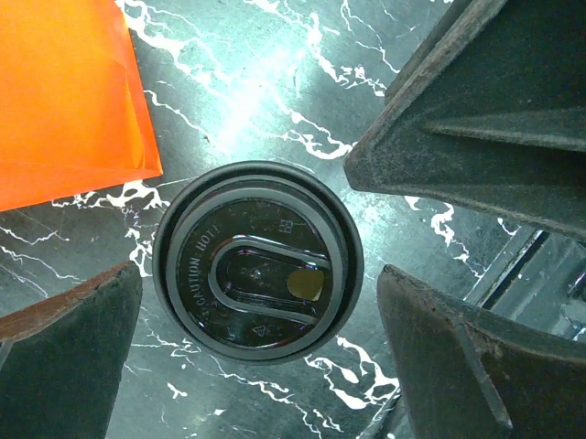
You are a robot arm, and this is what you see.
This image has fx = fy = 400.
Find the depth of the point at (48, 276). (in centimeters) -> approx. 26.7 centimeters
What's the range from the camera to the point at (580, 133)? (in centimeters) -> approx. 8.4 centimeters
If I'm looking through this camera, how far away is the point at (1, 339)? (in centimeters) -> approx. 7.2 centimeters
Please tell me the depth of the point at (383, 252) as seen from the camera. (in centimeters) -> approx. 28.8 centimeters
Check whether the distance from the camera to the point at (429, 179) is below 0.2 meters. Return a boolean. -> true
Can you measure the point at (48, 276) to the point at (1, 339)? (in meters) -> approx. 0.229 meters
